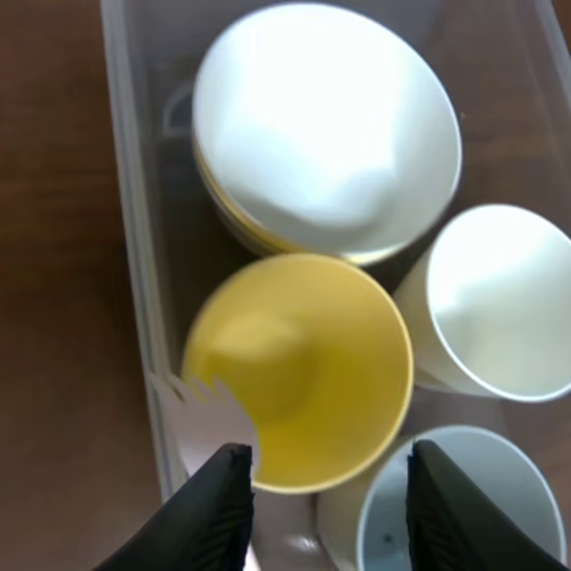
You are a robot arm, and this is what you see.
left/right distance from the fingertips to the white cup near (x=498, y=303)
Right 9 centimeters.
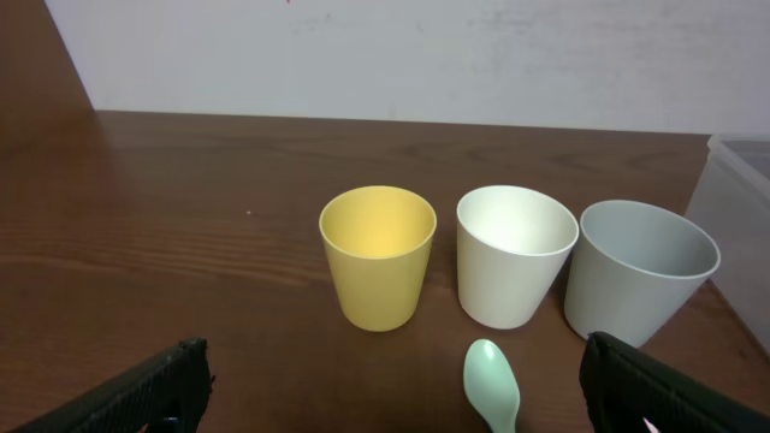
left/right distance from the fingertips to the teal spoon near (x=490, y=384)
Right 6 centimeters.
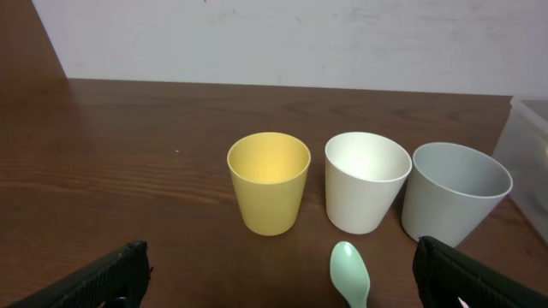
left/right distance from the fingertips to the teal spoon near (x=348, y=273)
Right 6 centimeters.
